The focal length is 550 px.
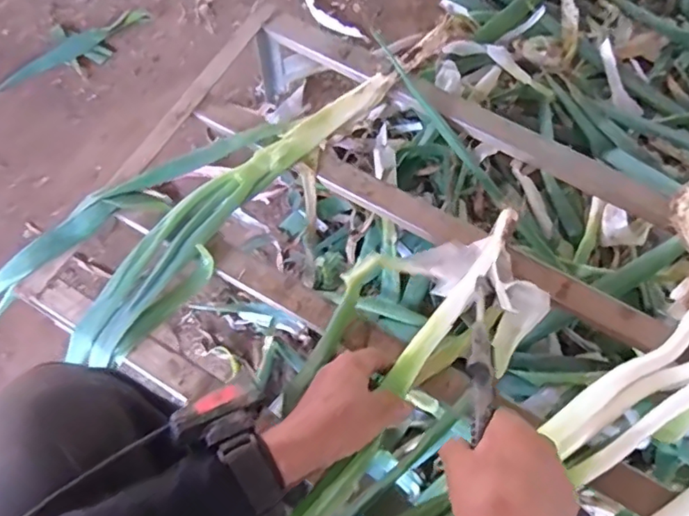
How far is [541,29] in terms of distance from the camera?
1.132m

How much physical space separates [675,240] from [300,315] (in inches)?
19.48

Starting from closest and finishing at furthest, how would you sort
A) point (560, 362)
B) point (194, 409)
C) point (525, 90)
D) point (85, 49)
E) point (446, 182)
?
point (194, 409)
point (560, 362)
point (446, 182)
point (525, 90)
point (85, 49)

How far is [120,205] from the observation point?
72.8cm

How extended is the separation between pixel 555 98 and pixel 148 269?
32.64 inches

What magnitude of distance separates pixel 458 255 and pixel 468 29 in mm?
678

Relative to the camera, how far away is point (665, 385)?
0.607 metres

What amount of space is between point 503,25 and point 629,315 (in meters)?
0.753

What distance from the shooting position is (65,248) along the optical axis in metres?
0.708

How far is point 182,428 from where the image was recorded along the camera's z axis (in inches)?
15.72

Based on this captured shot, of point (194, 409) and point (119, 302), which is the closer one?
point (194, 409)

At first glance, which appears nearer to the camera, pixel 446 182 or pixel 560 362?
pixel 560 362

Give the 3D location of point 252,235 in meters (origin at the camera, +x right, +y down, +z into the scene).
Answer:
(-0.173, -0.041, 1.034)

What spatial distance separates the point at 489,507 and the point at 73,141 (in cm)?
108.1

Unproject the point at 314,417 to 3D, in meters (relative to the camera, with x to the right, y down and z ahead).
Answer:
(-0.023, 0.122, 0.416)

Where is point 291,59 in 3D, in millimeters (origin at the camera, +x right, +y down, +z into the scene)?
(-93, -352, 983)

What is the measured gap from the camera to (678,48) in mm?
1103

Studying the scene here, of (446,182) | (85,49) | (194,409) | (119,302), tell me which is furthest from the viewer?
(85,49)

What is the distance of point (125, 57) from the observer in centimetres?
119.2

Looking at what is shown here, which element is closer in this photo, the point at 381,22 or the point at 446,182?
the point at 446,182

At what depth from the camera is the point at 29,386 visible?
1.308ft

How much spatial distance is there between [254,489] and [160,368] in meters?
0.302

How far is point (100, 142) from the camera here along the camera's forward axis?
1152mm
